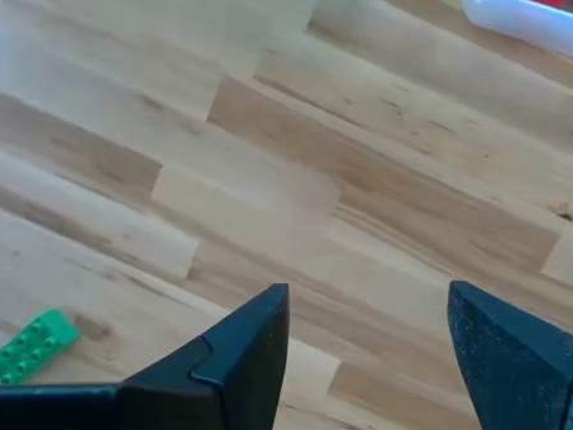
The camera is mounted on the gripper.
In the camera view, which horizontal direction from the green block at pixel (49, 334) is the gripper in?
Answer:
right
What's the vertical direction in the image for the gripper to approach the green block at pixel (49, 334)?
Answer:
down
